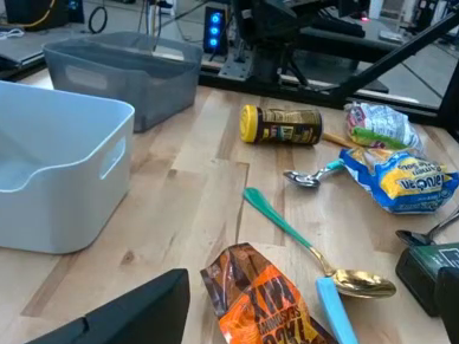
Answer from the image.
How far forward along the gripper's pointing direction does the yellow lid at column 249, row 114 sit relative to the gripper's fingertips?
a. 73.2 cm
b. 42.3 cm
b
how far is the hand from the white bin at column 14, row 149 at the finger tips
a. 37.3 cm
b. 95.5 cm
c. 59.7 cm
a
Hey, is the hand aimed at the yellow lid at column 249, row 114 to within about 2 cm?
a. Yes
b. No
b
